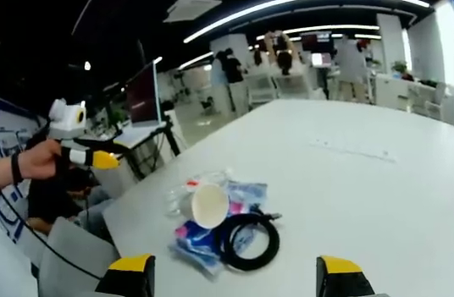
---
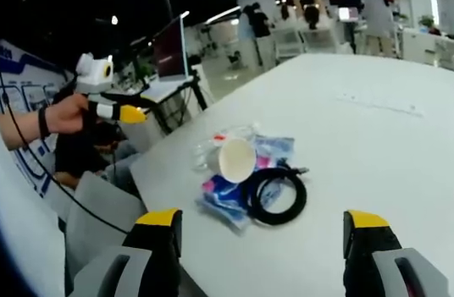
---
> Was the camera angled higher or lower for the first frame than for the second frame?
higher
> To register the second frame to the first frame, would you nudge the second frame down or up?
down
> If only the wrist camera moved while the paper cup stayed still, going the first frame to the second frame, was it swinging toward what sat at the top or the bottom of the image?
the bottom
